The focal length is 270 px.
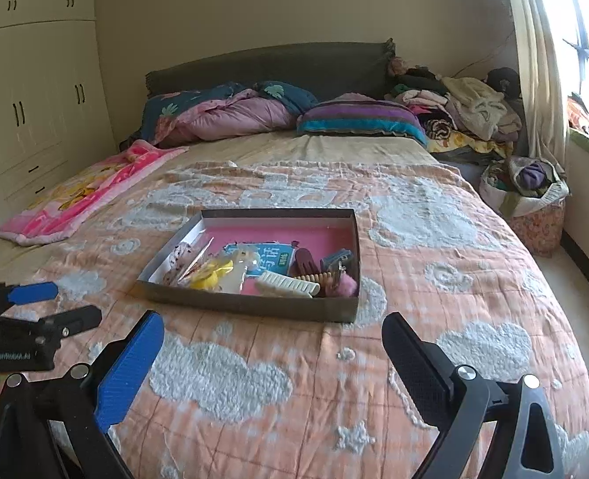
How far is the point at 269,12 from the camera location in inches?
66.74

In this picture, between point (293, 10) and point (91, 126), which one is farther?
point (91, 126)

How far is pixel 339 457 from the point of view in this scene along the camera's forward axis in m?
0.178

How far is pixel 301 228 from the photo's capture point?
496 millimetres

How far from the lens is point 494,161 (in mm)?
1269

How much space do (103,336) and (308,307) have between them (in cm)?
28.4

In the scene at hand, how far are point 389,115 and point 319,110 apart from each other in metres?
0.347

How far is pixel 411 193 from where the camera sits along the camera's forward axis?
61.2cm

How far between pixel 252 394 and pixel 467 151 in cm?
173.7

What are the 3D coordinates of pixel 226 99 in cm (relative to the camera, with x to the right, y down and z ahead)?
(-36.8, -78.6, 133.8)

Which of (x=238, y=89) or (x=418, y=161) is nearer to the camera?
(x=418, y=161)

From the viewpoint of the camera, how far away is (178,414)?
8.40 inches

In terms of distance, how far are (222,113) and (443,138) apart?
4.226 feet

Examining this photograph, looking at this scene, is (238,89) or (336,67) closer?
(238,89)

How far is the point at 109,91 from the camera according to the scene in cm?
211.2

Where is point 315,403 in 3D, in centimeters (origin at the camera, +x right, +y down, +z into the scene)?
(2.3, 15.9, 22.8)

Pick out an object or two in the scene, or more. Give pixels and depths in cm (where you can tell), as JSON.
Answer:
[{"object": "white comb", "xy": [288, 287], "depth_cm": 31.3}, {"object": "pink blanket", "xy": [90, 197], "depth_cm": 73.3}, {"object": "basket", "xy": [535, 210]}, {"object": "blue card", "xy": [271, 259], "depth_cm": 42.0}]

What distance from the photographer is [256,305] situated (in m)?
0.312
